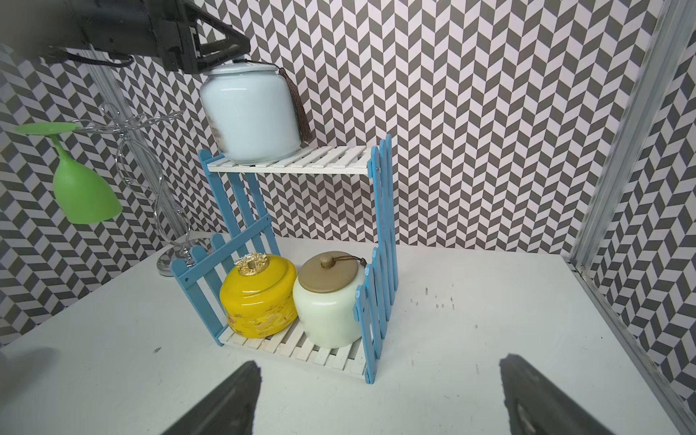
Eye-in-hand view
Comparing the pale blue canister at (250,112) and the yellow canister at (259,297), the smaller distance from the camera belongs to the pale blue canister.
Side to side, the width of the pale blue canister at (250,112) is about 12.7 centimetres.
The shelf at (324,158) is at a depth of 35.2 centimetres.
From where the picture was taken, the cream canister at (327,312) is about 36.0 centimetres away.
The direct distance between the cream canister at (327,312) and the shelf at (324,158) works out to 21.2 centimetres.
